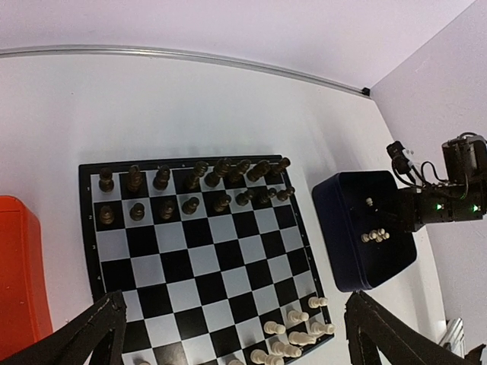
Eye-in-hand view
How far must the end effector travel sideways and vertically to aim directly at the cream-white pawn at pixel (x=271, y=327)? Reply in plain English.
The planar move that aligns the end effector with the cream-white pawn at pixel (x=271, y=327) is 4.1 cm right and 18.3 cm down.
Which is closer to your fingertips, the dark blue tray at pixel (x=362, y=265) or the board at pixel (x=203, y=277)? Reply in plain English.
Of the board and the dark blue tray, the fingertips are closer to the board.
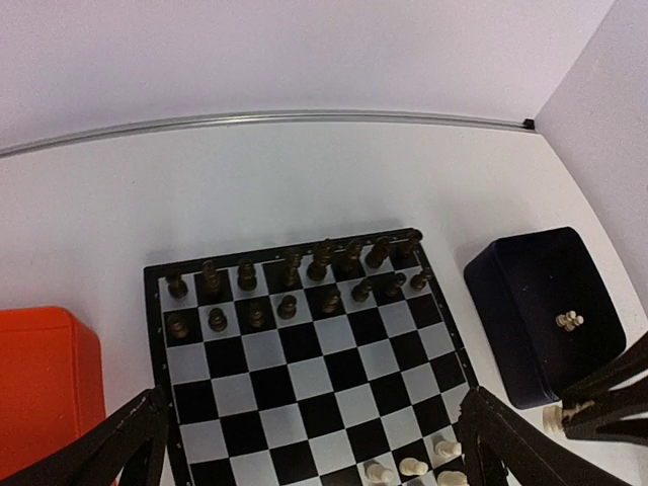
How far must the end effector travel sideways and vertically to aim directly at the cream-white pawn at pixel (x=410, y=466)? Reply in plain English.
The planar move that aligns the end effector with the cream-white pawn at pixel (x=410, y=466) is 7.8 cm right and 18.0 cm down.
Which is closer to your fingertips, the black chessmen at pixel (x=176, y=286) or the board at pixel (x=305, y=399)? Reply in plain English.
Of the board and the black chessmen at pixel (x=176, y=286), the fingertips are closer to the board.
